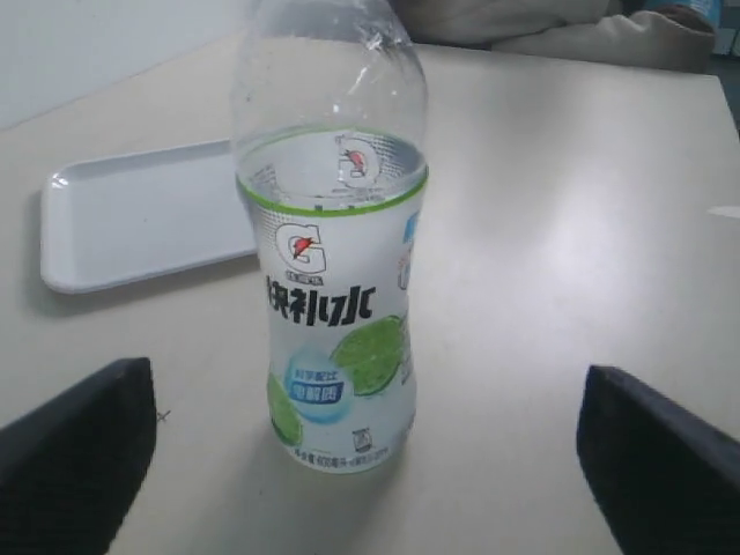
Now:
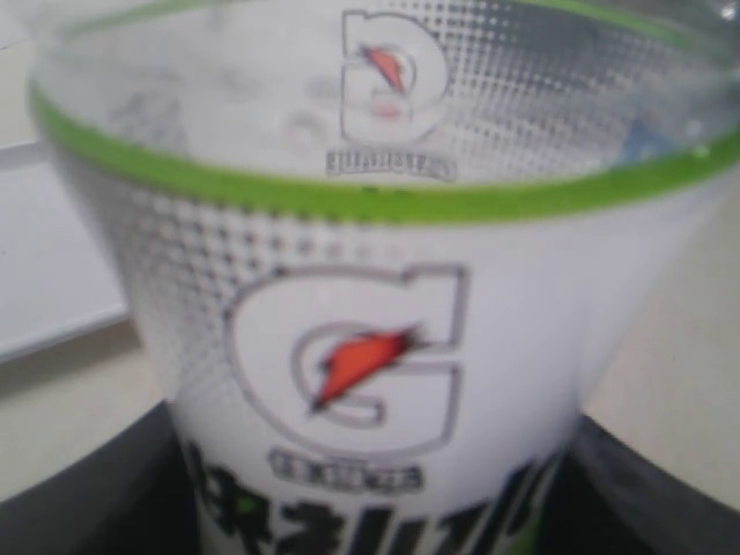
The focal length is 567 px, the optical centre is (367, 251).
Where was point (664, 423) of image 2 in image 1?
[513, 346]
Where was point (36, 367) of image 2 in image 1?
[167, 285]
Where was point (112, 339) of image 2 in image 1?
[208, 275]
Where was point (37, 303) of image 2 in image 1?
[168, 252]
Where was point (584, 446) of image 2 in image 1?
on the gripper
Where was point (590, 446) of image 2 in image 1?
on the gripper
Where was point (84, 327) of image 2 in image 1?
[194, 267]
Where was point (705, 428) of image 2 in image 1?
[537, 350]
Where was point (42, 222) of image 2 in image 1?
[170, 205]
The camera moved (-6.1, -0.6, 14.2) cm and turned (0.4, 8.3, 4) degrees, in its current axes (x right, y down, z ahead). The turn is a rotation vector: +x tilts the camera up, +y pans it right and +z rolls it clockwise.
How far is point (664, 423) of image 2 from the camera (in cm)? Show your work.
In image 1: (513, 346)
Lens distortion: small
Corrected for the turn = (513, 346) rotated by (-0.4, -8.3, -4) degrees = (434, 340)
Shift in x = 434 − 664 = -230 px
Pixels from centre = 434 − 367 = 67 px
Depth = (focal length × move right − pixels from centre × move ahead) / shift = (567 × (-6.1) − 67 × 14.2) / (-230) = (-3458.7 − 951.4) / (-230) = -4410.1 / (-230) = 19.2 cm
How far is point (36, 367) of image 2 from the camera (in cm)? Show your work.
In image 1: (167, 285)
Lens distortion: small
Corrected for the turn = (167, 285) rotated by (-0.4, -8.3, -4) degrees = (72, 309)
Shift in y = 309 − 367 = -58 px
Pixels from centre = 309 − 251 = 58 px
Depth = (focal length × move down − pixels from centre × move ahead) / shift = (567 × (-0.6) − 58 × 14.2) / (-58) = (-340.2 − 823.6) / (-58) = -1163.8 / (-58) = 20.1 cm
